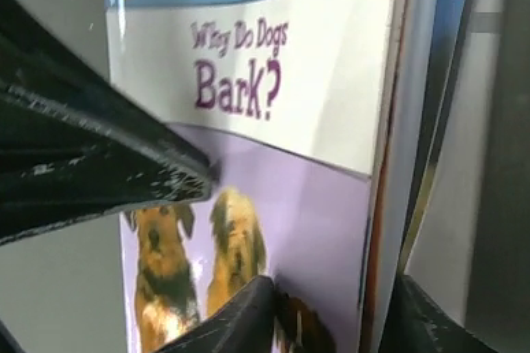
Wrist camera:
Q1. Tell the distance of the fingers tips to the dog book at (252, 25). (Unit: centimetres) A rough figure will do.
A1. 8

